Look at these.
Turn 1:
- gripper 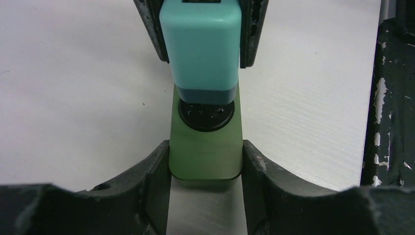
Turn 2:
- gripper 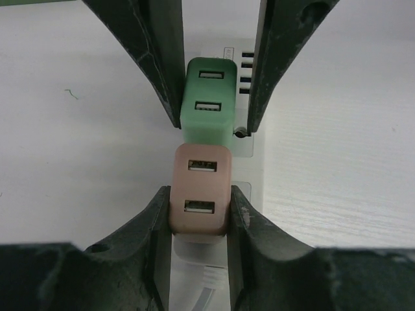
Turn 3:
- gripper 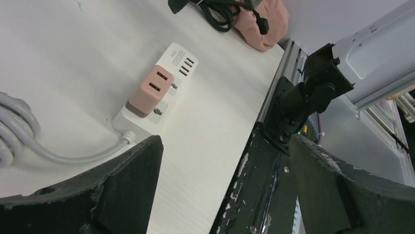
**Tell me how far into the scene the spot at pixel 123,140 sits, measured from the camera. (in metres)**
0.292 meters

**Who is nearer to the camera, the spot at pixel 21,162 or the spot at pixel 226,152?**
the spot at pixel 21,162

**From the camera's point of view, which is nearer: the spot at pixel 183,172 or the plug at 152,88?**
the plug at 152,88

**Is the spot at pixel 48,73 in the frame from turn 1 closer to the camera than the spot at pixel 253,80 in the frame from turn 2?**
nope

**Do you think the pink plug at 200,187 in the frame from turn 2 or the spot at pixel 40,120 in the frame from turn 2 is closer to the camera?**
the pink plug at 200,187 in the frame from turn 2

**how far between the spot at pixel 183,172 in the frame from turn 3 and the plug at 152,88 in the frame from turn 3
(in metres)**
0.117 meters

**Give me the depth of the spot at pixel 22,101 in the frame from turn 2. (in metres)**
0.235 meters

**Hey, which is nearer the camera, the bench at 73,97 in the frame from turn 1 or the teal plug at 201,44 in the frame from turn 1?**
the teal plug

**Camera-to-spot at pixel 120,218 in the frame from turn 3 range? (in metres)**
0.095 meters

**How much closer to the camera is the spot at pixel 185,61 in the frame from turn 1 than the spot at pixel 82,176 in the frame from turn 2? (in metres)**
0.130 meters

